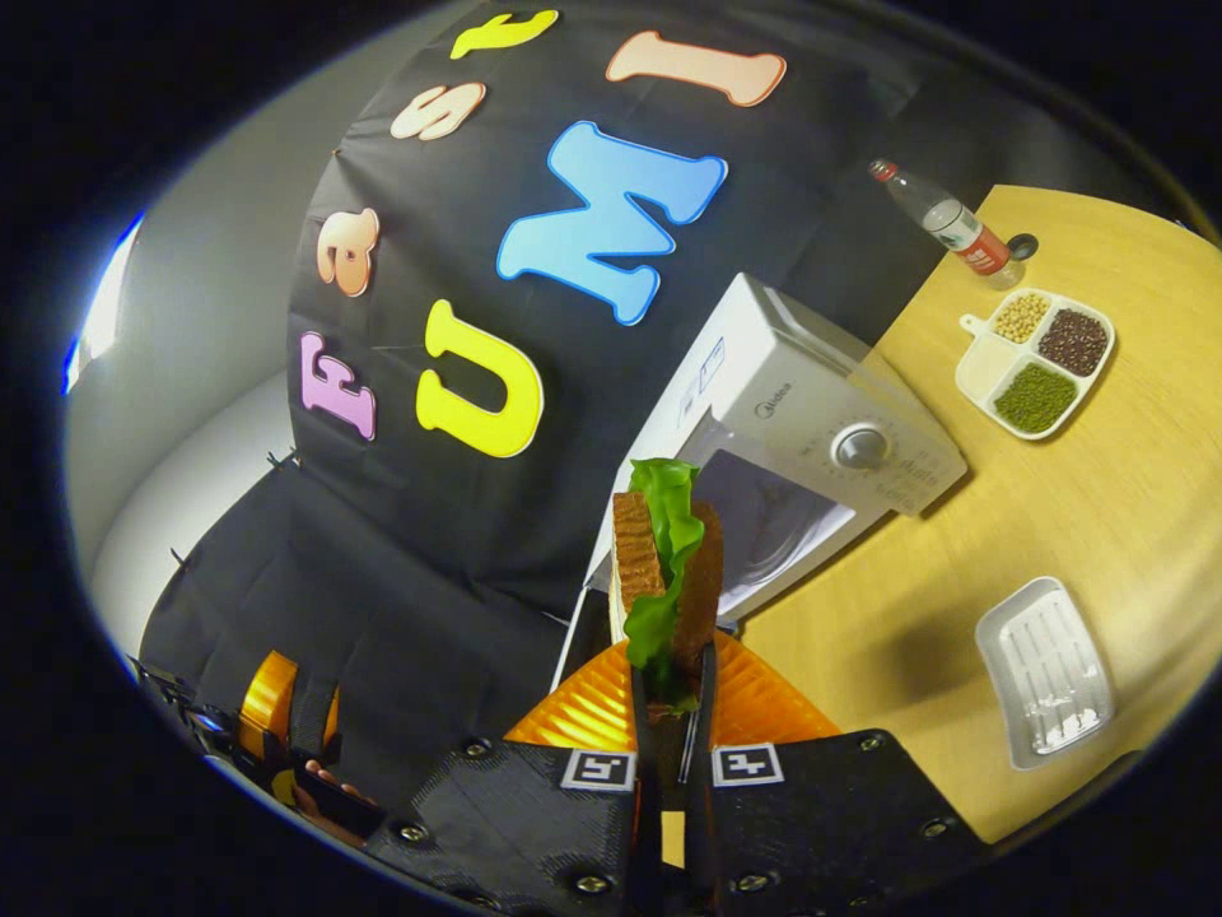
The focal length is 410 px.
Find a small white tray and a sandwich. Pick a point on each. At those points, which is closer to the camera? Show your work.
Small white tray: pixel (983, 383), depth ≈ 30.7 cm
Sandwich: pixel (671, 536), depth ≈ 13.7 cm
Depths: 13.7 < 30.7
Answer: sandwich
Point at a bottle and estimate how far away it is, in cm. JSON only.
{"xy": [937, 212], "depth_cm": 26.6}
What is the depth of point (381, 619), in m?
0.98
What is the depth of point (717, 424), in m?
0.33
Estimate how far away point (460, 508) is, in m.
0.88
